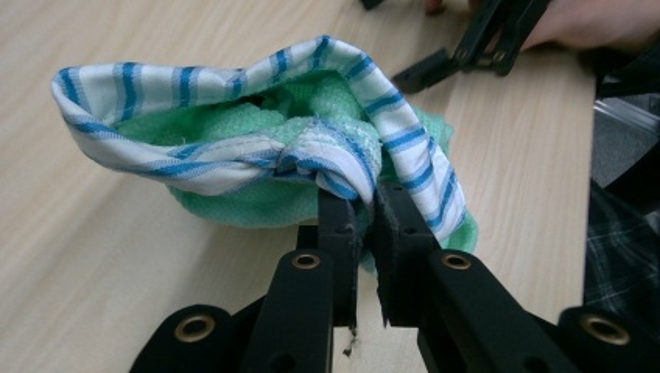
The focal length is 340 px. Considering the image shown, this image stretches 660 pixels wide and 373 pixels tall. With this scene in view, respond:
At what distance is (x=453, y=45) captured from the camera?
281 millimetres

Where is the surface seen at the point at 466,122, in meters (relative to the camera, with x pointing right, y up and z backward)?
(0.102, 0.049, -0.253)

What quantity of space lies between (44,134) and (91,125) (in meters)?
0.15

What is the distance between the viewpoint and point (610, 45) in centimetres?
26.3

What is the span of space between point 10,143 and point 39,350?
0.12 metres

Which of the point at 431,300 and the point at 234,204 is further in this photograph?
the point at 234,204

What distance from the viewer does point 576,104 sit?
0.28m

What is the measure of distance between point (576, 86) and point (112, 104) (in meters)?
0.34

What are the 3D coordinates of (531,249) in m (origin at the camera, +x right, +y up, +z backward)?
(0.134, -0.042, -0.223)

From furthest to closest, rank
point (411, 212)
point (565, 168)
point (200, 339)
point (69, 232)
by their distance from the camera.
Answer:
point (565, 168), point (69, 232), point (411, 212), point (200, 339)

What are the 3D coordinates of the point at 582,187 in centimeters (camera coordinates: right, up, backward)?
(18.8, 0.0, -24.9)

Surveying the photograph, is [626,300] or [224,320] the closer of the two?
[224,320]

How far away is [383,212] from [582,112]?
0.28 metres

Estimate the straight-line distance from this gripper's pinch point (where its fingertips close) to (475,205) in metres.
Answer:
0.14

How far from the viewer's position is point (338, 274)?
0.08 meters

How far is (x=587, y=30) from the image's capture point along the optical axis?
235 millimetres

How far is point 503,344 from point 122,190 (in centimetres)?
20.2

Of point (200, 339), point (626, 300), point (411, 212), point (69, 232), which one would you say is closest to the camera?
point (200, 339)

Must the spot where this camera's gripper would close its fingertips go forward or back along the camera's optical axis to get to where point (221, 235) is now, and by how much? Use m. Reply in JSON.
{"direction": "forward", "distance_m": 0.077}

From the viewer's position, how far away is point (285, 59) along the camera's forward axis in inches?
3.93

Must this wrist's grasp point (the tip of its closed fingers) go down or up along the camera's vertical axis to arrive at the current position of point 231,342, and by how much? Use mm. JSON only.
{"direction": "down", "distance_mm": 18}

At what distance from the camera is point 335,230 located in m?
0.08

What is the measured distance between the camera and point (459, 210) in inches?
4.80

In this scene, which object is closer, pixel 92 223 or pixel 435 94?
pixel 92 223

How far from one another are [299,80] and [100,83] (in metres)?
0.06

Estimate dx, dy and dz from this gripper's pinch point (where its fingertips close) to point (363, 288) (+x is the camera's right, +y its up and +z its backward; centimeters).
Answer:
(0.9, -5.1, -8.0)

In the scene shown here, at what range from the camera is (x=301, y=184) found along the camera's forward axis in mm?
106
